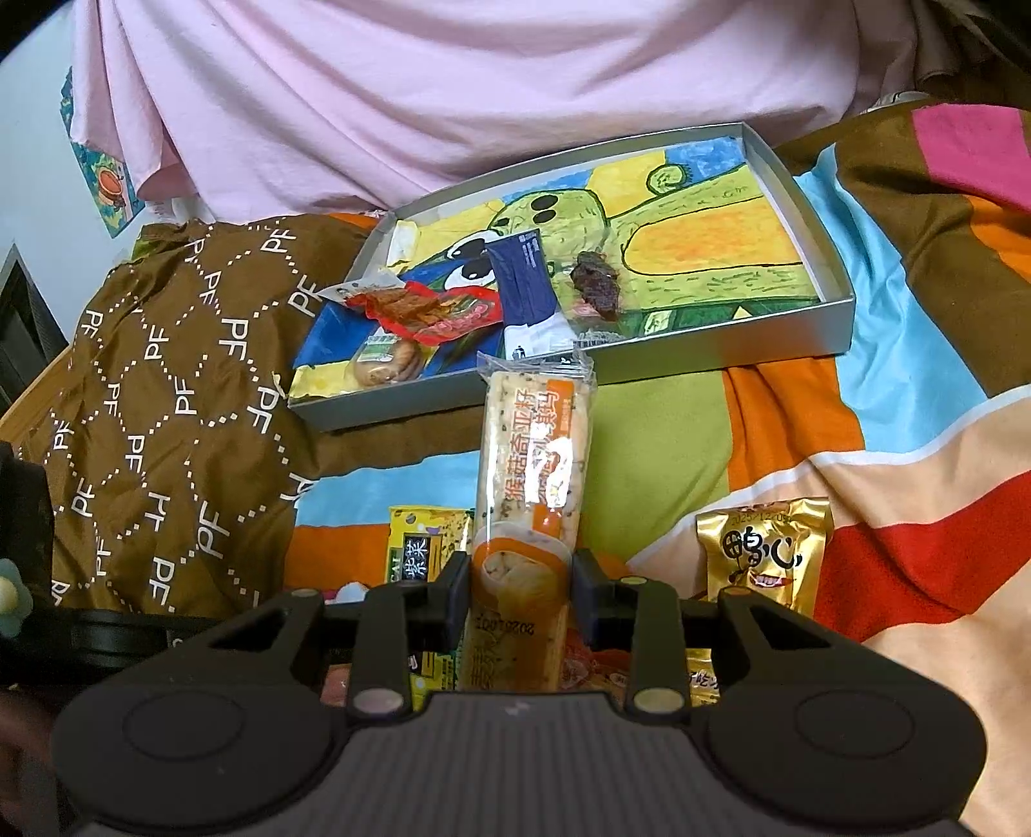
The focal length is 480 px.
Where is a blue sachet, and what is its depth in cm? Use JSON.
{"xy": [526, 290], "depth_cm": 29.8}
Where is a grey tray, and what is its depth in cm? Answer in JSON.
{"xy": [832, 284], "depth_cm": 20.2}
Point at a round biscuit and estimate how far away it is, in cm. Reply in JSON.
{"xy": [387, 367], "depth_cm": 30.1}
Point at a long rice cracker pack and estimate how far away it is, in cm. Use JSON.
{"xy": [532, 464], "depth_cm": 14.0}
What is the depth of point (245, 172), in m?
0.423
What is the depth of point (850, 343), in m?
0.193
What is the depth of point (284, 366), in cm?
32.4
